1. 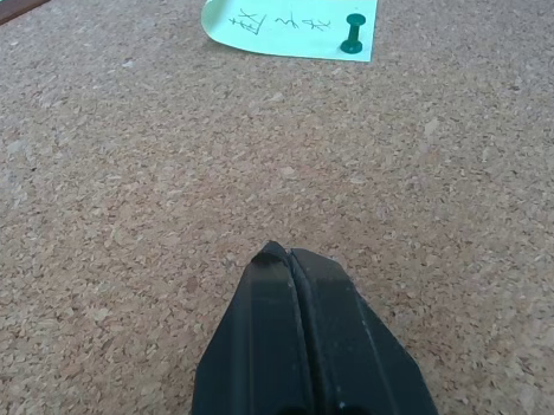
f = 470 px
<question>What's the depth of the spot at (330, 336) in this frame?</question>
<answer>2.7 in.</answer>
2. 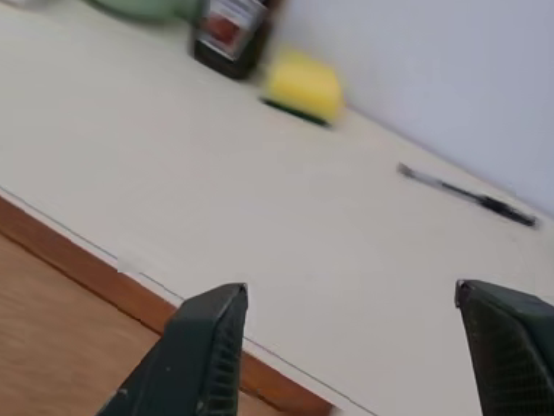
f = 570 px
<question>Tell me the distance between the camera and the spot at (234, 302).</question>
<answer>3.6 in.</answer>
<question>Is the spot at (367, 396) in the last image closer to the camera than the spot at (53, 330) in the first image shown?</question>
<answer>No.</answer>
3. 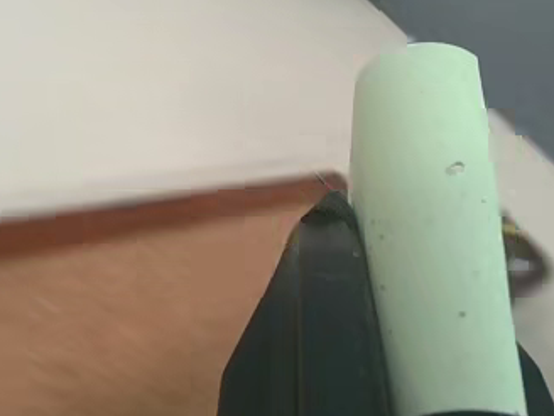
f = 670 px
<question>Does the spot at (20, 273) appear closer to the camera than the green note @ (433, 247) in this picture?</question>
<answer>No.</answer>
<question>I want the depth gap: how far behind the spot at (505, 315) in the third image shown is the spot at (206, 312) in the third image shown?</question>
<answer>7.1 in.</answer>
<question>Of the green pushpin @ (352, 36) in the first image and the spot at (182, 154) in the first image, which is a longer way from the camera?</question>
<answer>The green pushpin @ (352, 36) in the first image.</answer>
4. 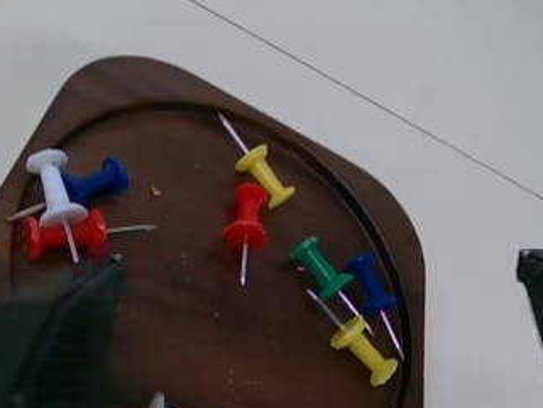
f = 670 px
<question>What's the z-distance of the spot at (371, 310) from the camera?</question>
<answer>6.6 in.</answer>
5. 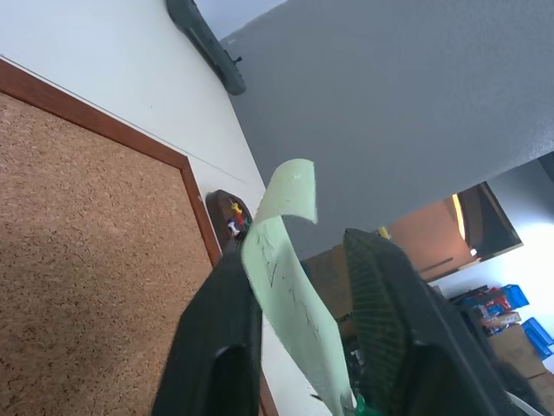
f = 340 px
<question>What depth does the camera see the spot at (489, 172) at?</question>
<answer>25.1 in.</answer>
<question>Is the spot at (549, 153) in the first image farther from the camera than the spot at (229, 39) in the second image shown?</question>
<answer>No.</answer>
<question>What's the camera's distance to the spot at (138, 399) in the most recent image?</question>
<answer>5.7 in.</answer>
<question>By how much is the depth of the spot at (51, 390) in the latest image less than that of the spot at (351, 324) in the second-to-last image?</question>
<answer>1.9 in.</answer>
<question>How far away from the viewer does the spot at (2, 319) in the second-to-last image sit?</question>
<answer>2.9 in.</answer>
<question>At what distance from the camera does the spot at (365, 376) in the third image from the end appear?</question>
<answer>2.5 in.</answer>
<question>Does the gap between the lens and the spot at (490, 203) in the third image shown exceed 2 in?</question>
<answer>Yes.</answer>
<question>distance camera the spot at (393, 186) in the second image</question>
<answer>19.8 in.</answer>
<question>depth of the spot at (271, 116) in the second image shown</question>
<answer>20.7 in.</answer>
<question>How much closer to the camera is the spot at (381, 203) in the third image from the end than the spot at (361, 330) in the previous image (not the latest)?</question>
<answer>3.1 in.</answer>
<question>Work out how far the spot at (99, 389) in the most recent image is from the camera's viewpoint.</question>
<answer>5.1 in.</answer>
